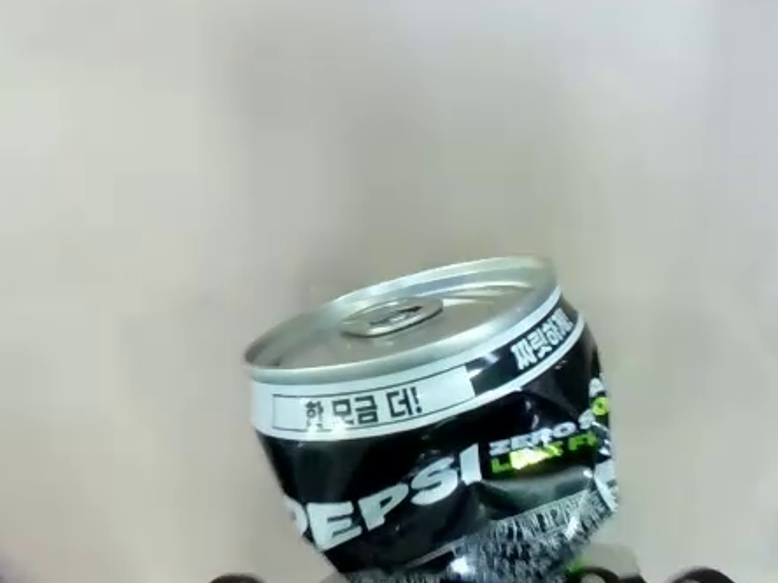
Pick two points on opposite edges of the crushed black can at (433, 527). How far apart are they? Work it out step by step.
True span ≈ 5.4 cm
Edges: (335, 568), (612, 453)
Span in the image = sqrt((612 - 335)^2 + (568 - 453)^2) = 300 px
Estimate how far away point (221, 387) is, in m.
0.19
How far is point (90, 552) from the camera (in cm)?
22.9
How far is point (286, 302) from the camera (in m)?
0.17
